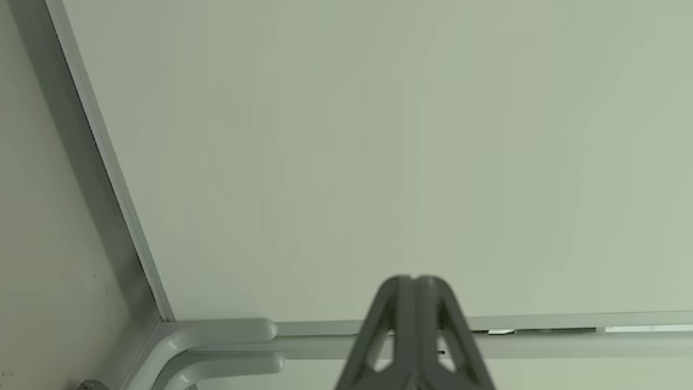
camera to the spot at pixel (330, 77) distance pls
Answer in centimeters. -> ~73.0 centimeters
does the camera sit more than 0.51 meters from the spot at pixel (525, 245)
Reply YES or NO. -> YES
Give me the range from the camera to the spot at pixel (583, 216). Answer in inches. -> ~30.2 inches
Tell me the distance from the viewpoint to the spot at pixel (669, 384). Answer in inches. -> ~34.5 inches
